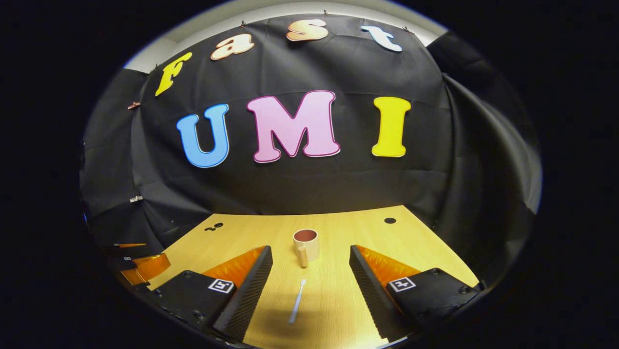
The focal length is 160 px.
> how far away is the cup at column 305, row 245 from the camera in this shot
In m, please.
roughly 0.397 metres
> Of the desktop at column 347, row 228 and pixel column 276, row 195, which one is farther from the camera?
pixel column 276, row 195
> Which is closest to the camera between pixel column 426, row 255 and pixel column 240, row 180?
pixel column 426, row 255
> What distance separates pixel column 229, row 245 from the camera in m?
roughly 0.507 metres
